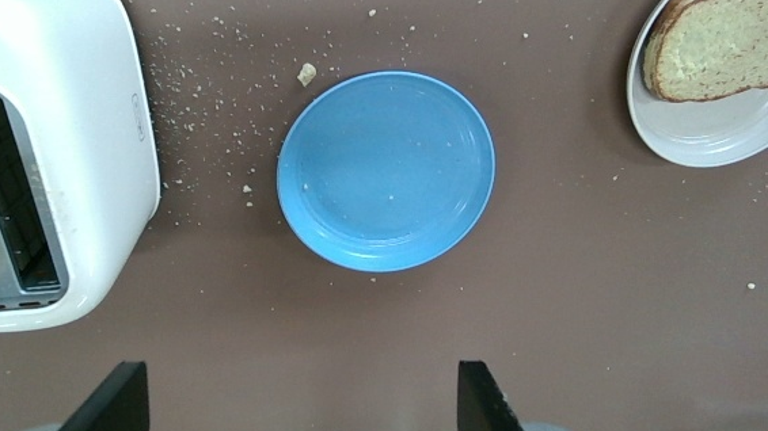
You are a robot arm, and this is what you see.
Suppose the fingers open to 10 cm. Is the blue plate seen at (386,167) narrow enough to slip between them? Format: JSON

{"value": false}

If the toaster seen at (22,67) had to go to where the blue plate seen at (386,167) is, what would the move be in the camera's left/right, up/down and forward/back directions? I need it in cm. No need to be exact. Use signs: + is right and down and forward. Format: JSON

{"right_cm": 21, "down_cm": 5, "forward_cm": 21}

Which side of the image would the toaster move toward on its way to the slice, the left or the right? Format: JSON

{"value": "right"}

